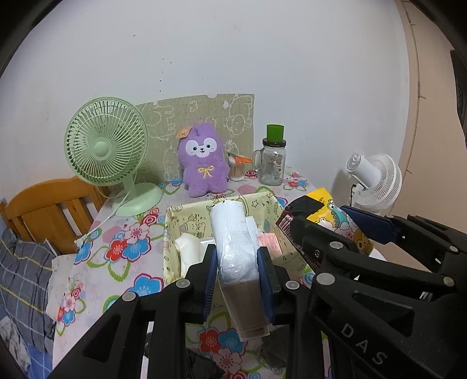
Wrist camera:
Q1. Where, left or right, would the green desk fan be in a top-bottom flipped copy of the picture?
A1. left

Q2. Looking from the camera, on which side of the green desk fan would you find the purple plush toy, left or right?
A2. right

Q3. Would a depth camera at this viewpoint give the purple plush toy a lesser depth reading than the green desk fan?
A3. no

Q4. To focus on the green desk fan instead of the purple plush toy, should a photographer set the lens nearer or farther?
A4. nearer

